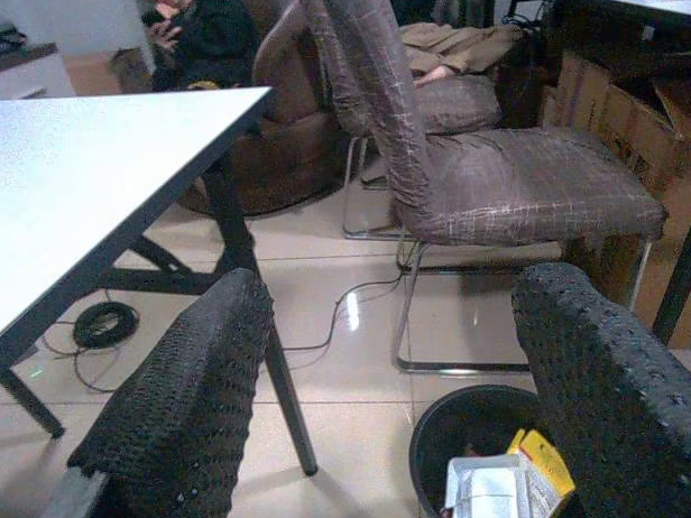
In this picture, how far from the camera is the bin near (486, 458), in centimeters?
About 71.3cm.
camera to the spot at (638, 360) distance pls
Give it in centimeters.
Depth: 6.3cm.
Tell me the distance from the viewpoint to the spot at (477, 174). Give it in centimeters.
I'd estimate 91.8cm.
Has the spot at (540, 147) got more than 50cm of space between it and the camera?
Yes.
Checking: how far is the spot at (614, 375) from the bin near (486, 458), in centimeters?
About 73.4cm apart.
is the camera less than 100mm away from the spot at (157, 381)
Yes.
